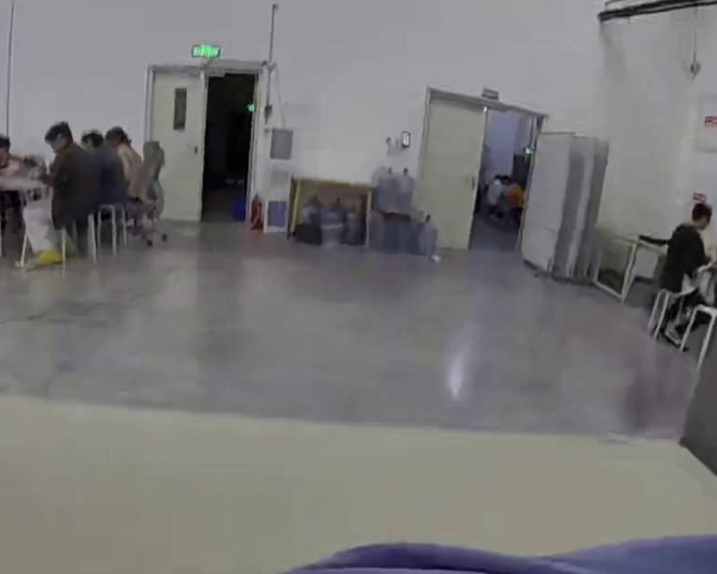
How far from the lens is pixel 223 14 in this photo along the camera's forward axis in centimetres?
612.6

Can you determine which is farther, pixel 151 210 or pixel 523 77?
pixel 523 77

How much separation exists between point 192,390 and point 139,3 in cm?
589.8

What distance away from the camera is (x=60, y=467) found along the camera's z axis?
742mm

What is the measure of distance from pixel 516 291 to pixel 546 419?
10.109 ft

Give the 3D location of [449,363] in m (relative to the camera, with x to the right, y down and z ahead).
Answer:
(0.553, 0.446, 3.131)

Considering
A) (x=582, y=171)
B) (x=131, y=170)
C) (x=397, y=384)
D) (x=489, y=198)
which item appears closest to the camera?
(x=397, y=384)

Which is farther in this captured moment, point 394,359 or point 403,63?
point 403,63

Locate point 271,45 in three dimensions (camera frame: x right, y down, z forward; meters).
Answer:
(-0.992, -3.135, 6.339)

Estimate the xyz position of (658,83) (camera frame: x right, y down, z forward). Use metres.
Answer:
(4.745, -3.328, 7.238)

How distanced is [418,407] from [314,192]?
440.0 centimetres

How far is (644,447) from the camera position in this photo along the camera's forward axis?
3.785 feet

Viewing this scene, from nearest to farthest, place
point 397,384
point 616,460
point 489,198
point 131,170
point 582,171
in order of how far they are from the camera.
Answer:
point 616,460, point 397,384, point 131,170, point 582,171, point 489,198

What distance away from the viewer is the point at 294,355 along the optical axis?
112.40 inches

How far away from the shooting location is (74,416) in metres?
0.908

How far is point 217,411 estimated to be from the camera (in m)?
2.089

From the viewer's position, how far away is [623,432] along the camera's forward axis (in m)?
2.556

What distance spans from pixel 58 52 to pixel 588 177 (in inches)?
269.72

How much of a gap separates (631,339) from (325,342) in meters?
3.029

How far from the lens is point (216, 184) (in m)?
7.121

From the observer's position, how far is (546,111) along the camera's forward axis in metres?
7.120

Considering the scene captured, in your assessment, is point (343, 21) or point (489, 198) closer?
point (343, 21)

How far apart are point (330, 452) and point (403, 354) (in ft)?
7.359
